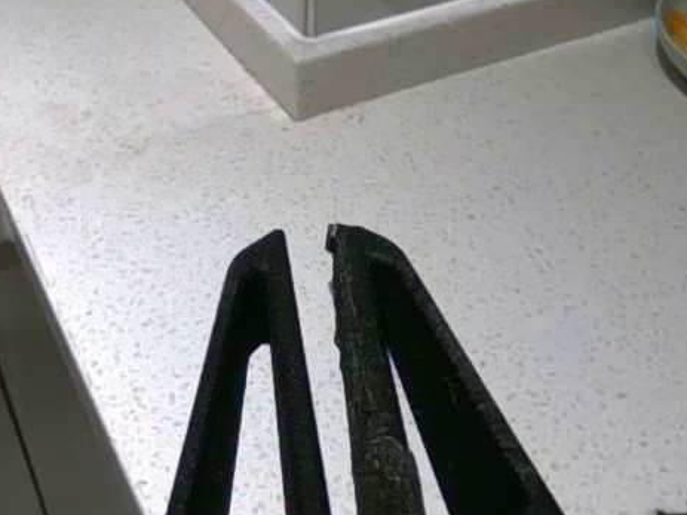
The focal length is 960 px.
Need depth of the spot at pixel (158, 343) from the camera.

Approximately 42.5 cm.

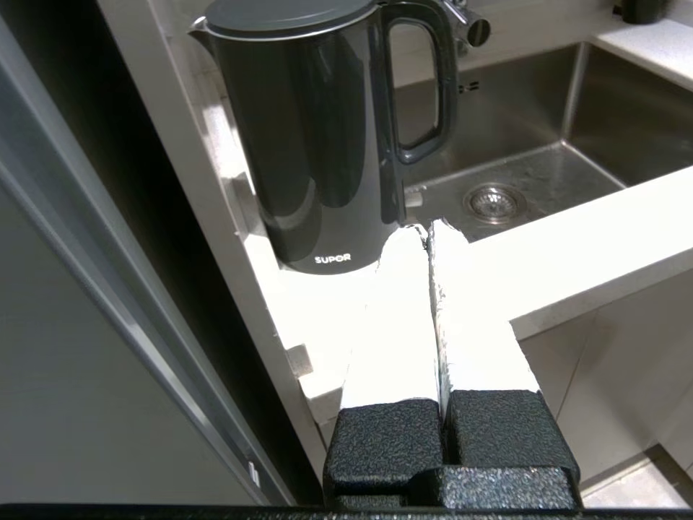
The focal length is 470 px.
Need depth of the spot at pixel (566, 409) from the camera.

Approximately 63.3 cm.

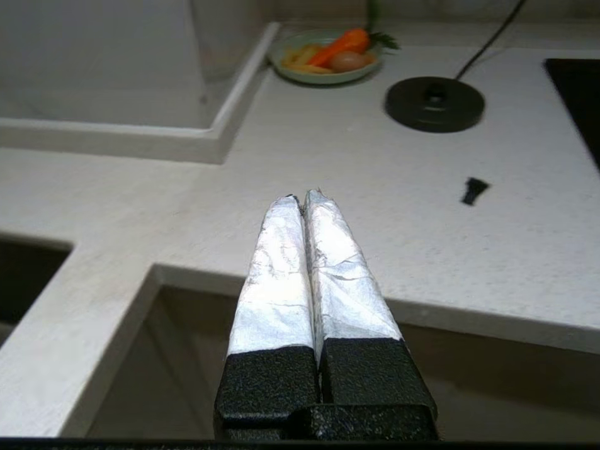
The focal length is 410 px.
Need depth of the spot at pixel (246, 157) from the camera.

Approximately 55.0 cm.

